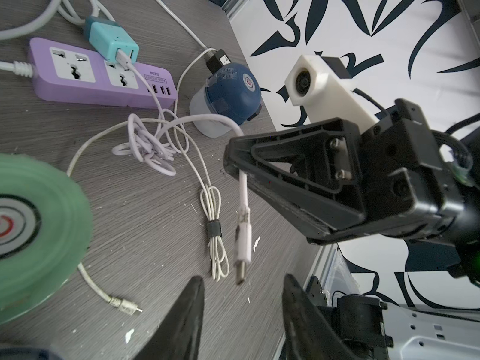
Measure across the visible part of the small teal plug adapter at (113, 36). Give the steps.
Actual size ≈ 4.2 cm
Edge pixels: (98, 52), (122, 28)
Apparent size = √((122 - 98)² + (52 - 28)²) = 34 px
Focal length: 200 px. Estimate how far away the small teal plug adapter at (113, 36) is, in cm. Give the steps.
Distance from the camera = focal length × actual size / apparent size = 200 × 4.2 / 34 = 24.7 cm
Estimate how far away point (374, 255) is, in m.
0.634
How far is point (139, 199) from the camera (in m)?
0.257
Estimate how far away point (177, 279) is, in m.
0.261
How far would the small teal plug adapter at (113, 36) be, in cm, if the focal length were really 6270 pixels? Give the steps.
Distance from the camera = focal length × actual size / apparent size = 6270 × 4.2 / 34 = 774.5 cm
